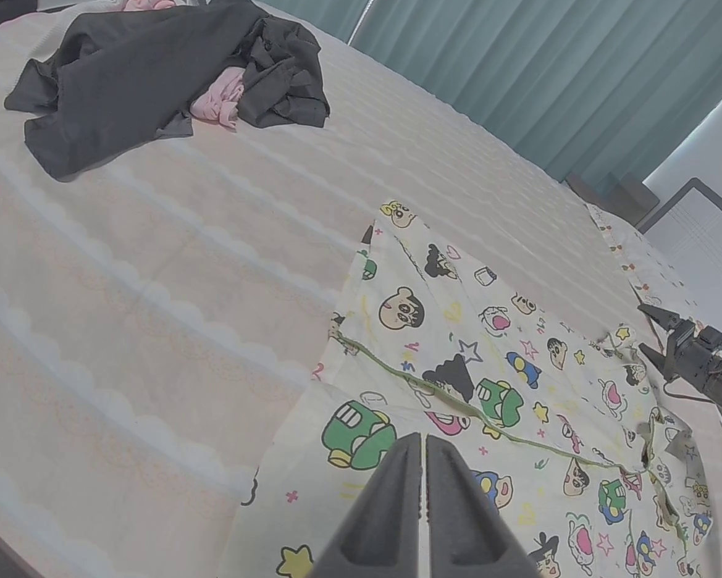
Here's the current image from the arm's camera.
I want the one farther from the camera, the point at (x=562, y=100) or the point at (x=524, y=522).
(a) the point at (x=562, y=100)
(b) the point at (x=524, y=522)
a
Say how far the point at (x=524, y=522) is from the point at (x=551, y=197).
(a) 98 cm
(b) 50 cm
a
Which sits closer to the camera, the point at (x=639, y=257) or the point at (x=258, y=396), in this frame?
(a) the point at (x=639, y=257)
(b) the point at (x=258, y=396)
b
